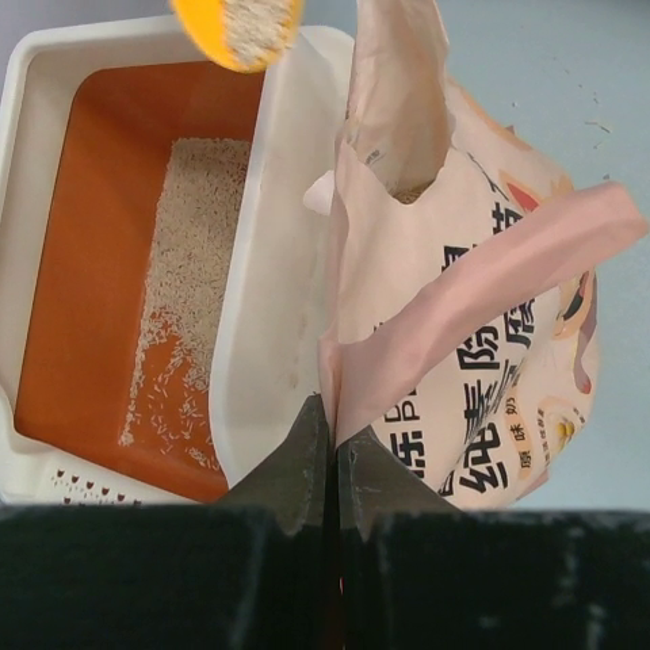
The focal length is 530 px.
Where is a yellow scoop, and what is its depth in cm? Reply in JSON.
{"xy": [244, 34], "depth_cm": 20.6}
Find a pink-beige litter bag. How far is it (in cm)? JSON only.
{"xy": [436, 298], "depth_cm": 11.1}
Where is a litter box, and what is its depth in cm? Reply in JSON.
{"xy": [99, 100], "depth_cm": 43.5}
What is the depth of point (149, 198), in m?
0.505
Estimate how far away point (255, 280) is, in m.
0.289
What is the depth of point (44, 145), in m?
0.407
